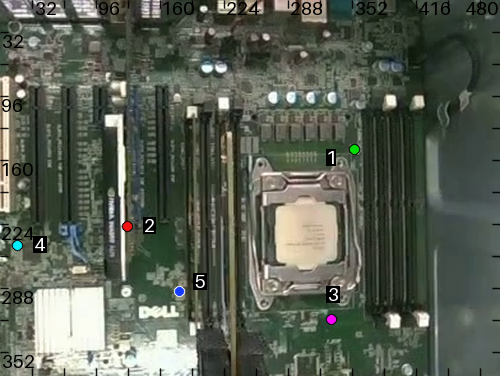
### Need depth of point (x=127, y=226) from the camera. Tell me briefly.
It's roughly 27.3cm from the lens.

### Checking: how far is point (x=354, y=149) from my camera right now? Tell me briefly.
About 36.1cm from the camera.

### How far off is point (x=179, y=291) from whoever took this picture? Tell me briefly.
About 33.9cm from the camera.

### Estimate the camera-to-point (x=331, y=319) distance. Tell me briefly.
Somewhere near 36.2cm.

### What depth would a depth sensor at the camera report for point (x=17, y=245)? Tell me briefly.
Somewhere near 31.8cm.

